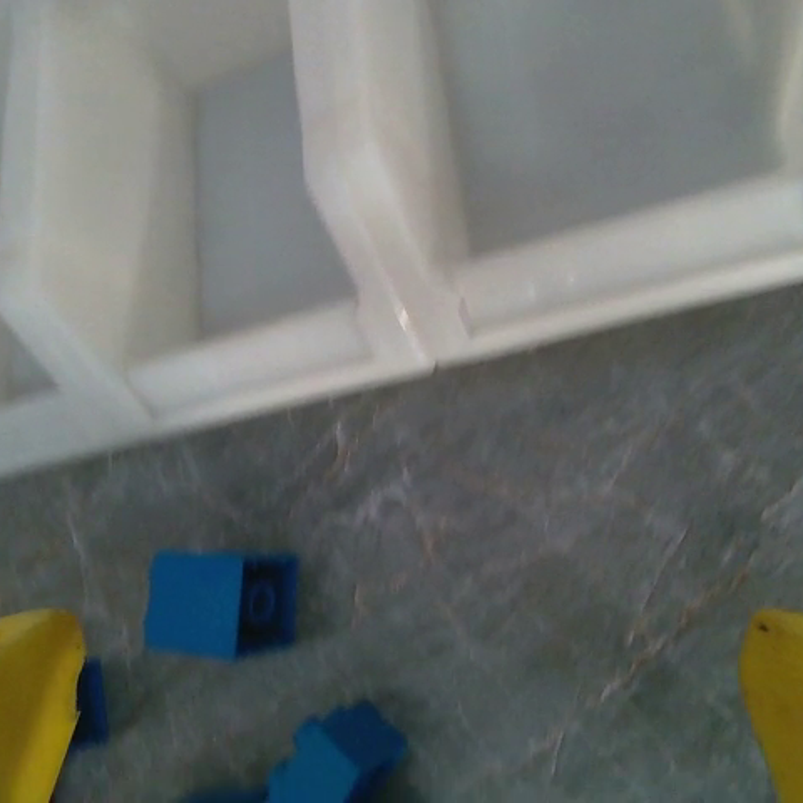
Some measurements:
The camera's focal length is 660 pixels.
Prompt: In this photo, which edge of the small blue plastic brick at (219, 603) faces toward the blue lego at (92, 726): right or left?
Response: left

Prompt: A vertical partition drawn in the image halfway between the small blue plastic brick at (219, 603) and the blue lego at (92, 726) splits the picture in two. Which part holds the small blue plastic brick at (219, 603): right or left?
Response: right

Prompt: Using the usual image convention with the origin at the top-left corner, which has a smaller row index: the small blue plastic brick at (219, 603) or the blue lego at (92, 726)?
Response: the small blue plastic brick

